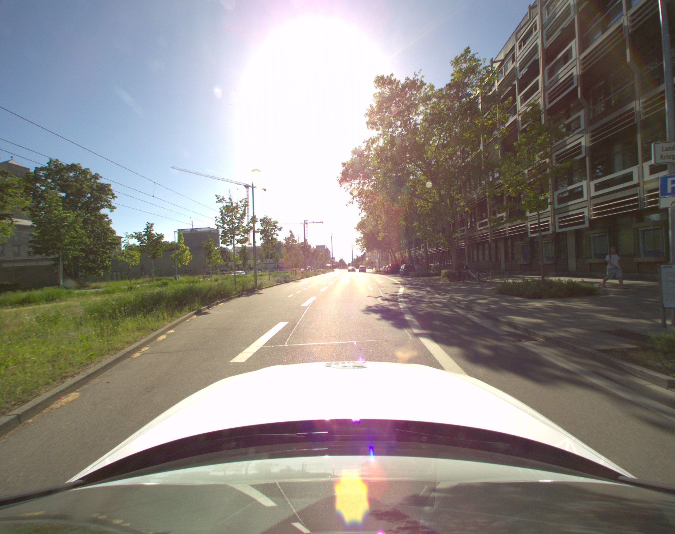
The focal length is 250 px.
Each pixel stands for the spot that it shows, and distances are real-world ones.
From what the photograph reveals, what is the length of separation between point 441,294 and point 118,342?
39.8 ft

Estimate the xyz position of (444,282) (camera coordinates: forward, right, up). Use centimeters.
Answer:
(1909, 775, -127)

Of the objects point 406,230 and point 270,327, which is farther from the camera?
point 406,230

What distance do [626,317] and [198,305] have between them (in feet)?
41.8

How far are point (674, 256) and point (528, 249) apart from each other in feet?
31.2

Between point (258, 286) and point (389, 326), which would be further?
point (258, 286)

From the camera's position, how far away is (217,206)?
46.8ft

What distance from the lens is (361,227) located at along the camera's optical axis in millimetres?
64945

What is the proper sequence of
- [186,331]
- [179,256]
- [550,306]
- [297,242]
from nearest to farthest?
1. [186,331]
2. [550,306]
3. [297,242]
4. [179,256]

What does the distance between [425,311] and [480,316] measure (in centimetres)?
162

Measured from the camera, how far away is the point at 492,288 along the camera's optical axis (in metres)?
13.5

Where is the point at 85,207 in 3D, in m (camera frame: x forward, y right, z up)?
(32.49, -32.99, 7.35)

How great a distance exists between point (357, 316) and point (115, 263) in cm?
5227

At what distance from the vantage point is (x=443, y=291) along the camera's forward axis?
14.2 metres

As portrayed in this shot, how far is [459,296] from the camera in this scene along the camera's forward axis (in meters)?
11.2

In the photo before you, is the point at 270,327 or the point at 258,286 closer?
the point at 270,327

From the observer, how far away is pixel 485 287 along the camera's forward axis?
13.7m

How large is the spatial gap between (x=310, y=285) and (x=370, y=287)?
5.39 metres

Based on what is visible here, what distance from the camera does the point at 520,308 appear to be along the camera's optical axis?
775 cm

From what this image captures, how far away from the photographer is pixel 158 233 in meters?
23.5

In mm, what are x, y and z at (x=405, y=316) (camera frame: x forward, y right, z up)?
(7516, 1869, -1495)

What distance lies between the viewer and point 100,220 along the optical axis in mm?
31760

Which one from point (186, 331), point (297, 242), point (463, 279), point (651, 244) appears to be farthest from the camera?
point (297, 242)
